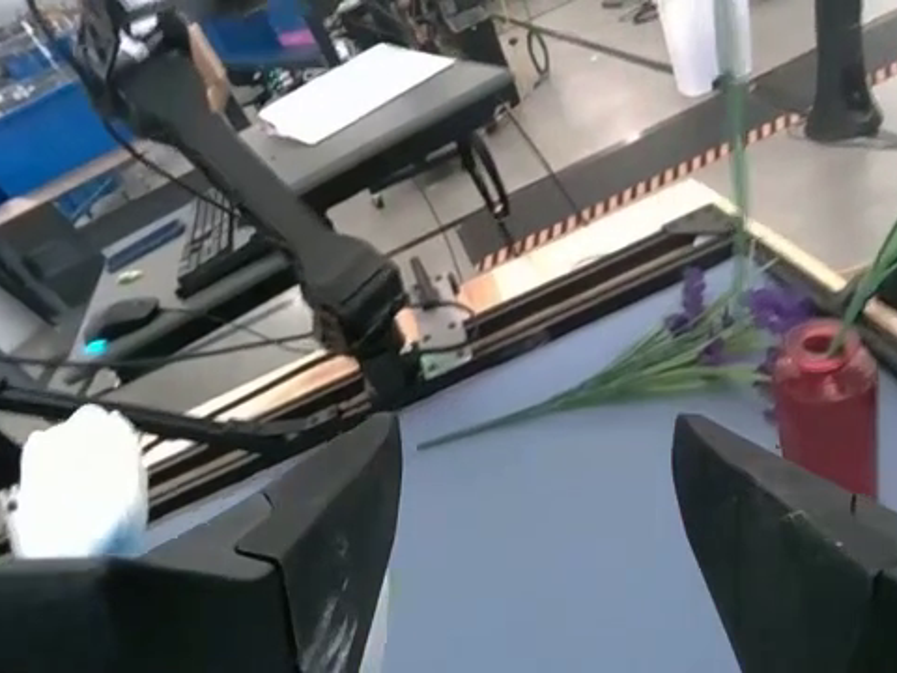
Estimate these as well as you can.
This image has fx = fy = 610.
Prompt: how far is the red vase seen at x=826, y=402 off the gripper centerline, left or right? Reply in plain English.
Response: 165 mm to the right to line up with the red vase seen at x=826, y=402.

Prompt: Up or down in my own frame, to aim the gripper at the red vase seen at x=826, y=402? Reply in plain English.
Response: For pointing at the red vase seen at x=826, y=402, the required vertical shift in the end effector's frame is down.

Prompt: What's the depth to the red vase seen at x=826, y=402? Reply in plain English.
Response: Looks like 309 mm.

